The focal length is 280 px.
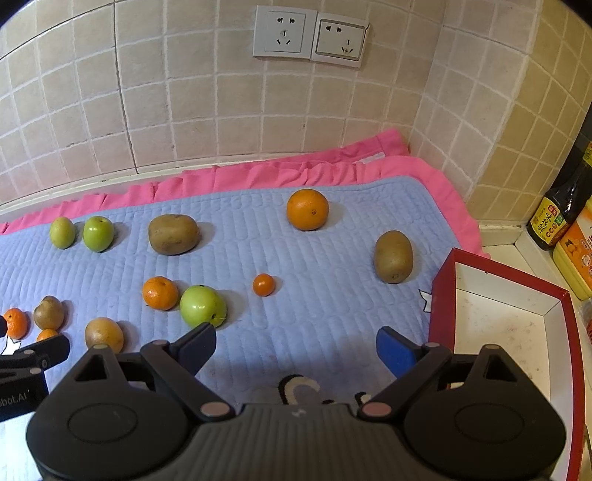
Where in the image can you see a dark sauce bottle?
(555, 218)

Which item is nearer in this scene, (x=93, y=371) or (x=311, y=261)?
(x=93, y=371)

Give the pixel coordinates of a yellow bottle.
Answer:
(577, 255)

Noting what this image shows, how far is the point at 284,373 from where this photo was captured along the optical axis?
25.3 centimetres

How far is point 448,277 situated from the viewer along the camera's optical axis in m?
0.28

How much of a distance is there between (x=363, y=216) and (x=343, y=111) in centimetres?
18.7

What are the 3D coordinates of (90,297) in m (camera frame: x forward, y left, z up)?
(0.267, 0.256, -0.042)

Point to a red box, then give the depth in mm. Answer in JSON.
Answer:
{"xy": [440, 296], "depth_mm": 287}

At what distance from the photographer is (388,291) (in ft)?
1.08

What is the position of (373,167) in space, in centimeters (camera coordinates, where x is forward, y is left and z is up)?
(45.8, -13.3, 17.0)

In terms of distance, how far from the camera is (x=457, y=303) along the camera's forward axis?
315 millimetres

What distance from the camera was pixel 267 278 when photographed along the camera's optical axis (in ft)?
1.00

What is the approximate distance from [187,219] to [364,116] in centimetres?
34.1

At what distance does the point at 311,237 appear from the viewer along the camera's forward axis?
1.227 ft

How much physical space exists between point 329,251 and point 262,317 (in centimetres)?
12.8

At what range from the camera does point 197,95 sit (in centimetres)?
33.5

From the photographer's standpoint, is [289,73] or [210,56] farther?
[289,73]

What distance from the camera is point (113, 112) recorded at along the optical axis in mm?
305

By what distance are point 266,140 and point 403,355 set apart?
41.9 cm

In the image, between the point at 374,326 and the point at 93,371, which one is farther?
the point at 374,326
